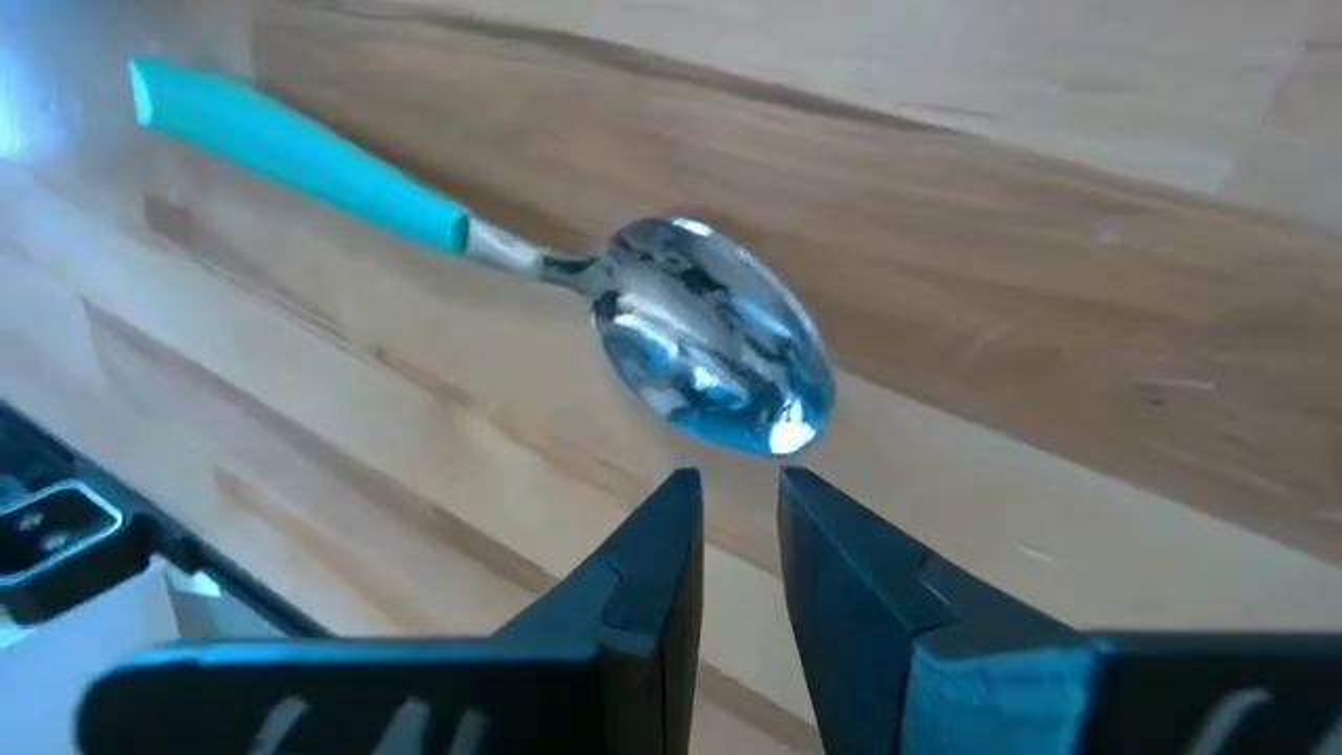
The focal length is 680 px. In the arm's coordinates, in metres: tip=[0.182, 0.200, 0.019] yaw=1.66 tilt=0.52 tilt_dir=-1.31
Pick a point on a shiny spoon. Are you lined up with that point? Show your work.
Shiny spoon: at (703, 361)
Going straight down, the gripper lands at: (790, 448)
Offset right in the picture ≈ -0.018 m
Offset up in the picture ≈ 0.014 m
Picture right, in the arm's axes = (cos(yaw), sin(yaw)) = (cos(1.66), sin(1.66)) = (-0.089, 0.996)
Picture up, in the arm's axes = (-sin(yaw), cos(yaw)) = (-0.996, -0.089)
Move = offset right × picture right + offset up × picture up = -0.018 × (-0.089, 0.996) + 0.014 × (-0.996, -0.089) = (-0.012, -0.019) m
Goal = tip + move = (0.182, 0.200) + (-0.012, -0.019) = (0.170, 0.181) m
Distance to move = √((-0.012)² + (-0.019)²) = 0.022 m
Lined up (within 0.02 m)? 0.022 ≥ 0.02, so no
